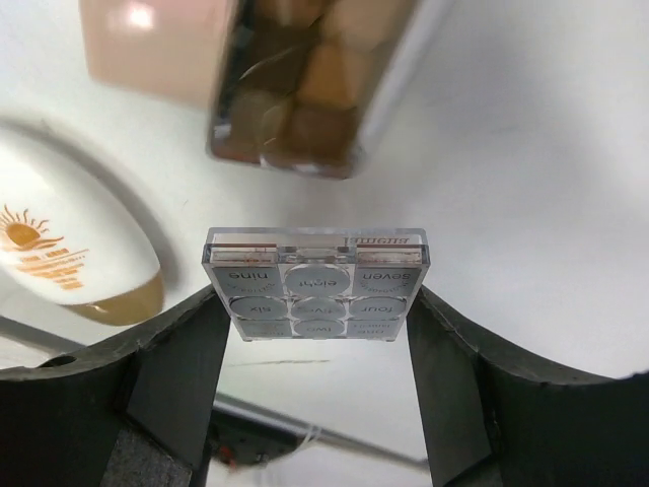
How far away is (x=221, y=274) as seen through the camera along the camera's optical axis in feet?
0.370

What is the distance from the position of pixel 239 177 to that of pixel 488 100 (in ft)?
0.313

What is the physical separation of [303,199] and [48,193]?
95 mm

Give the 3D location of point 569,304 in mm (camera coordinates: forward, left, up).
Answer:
(222, -133, -36)

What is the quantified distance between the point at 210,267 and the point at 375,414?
0.847ft

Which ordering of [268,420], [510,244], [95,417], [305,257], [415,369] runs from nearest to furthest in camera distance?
[95,417]
[305,257]
[415,369]
[510,244]
[268,420]

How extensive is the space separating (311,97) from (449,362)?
0.275ft

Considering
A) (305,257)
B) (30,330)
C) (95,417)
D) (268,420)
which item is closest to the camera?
(95,417)

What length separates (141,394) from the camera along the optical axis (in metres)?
0.080

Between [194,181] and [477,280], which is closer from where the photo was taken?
[194,181]

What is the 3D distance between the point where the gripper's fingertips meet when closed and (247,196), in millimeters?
49

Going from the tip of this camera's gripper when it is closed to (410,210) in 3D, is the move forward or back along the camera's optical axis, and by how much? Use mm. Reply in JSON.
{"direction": "forward", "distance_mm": 22}

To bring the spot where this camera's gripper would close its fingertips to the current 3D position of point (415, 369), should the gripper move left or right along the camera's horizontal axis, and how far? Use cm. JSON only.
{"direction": "right", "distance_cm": 3.3}

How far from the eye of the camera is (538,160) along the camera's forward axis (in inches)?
6.09

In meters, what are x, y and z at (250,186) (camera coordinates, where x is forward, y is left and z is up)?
(0.160, 0.033, 0.022)

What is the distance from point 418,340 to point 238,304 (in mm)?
59

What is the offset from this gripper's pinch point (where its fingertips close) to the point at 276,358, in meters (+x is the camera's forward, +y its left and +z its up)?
(0.106, 0.031, -0.057)

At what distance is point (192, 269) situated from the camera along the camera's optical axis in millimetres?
192

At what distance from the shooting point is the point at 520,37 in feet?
0.403

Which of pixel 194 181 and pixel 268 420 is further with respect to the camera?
pixel 268 420

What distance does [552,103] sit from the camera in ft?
0.454

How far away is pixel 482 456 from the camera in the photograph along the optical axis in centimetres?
7.2

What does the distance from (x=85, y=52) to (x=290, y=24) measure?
6.7 centimetres

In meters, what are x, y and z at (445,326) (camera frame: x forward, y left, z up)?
(0.099, -0.028, -0.021)

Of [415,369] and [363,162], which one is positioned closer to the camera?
[415,369]

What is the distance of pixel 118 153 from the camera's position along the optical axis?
0.148 metres

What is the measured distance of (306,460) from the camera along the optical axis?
373mm
